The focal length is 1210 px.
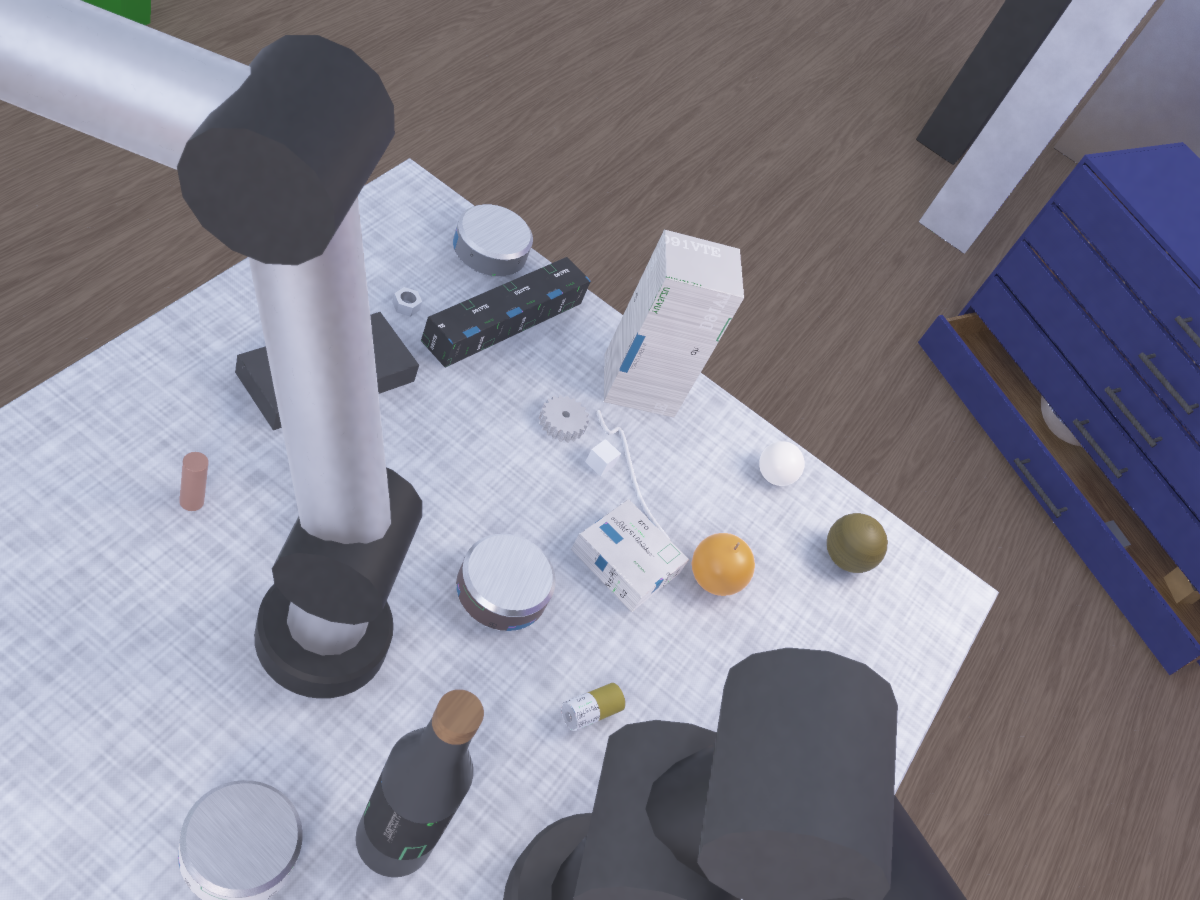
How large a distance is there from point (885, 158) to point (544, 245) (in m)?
1.073

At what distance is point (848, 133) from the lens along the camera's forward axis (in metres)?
3.062

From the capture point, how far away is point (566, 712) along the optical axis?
102.4 cm

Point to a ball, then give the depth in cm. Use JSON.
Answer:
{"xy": [781, 463], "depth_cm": 124.3}

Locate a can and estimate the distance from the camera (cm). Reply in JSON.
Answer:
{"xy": [239, 842], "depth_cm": 85.9}

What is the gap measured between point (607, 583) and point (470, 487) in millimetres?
160

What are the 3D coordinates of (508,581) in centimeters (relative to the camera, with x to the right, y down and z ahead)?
(-8.0, 11.6, 106.0)

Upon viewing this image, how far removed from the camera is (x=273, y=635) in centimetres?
96.1

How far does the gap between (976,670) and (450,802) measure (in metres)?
1.543

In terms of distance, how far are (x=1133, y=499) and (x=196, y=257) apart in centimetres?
182.8

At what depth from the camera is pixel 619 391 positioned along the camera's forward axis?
1.257 metres

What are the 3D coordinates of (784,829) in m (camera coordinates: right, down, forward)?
(0.098, 0.202, 0.642)

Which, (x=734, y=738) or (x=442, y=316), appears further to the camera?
(x=442, y=316)

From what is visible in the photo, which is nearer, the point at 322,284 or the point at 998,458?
the point at 322,284

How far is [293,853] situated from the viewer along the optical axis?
86.6 cm

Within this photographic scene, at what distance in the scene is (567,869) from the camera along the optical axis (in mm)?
878

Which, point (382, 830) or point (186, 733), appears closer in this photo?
point (382, 830)

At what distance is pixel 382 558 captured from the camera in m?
0.858

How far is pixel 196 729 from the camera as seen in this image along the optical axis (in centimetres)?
93.3
